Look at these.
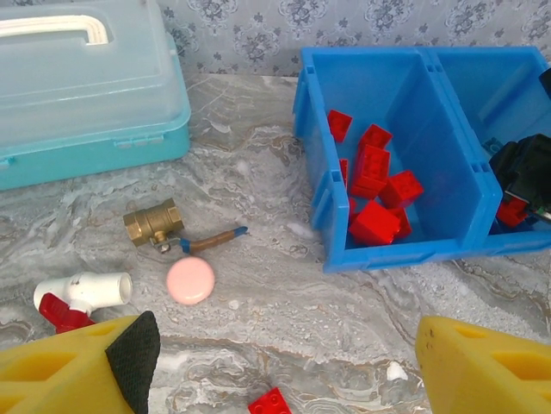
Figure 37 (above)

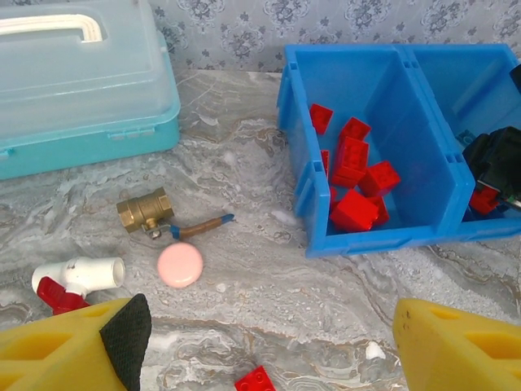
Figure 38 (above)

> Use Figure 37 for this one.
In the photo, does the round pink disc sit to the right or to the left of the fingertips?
left
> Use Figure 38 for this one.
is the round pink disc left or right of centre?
left
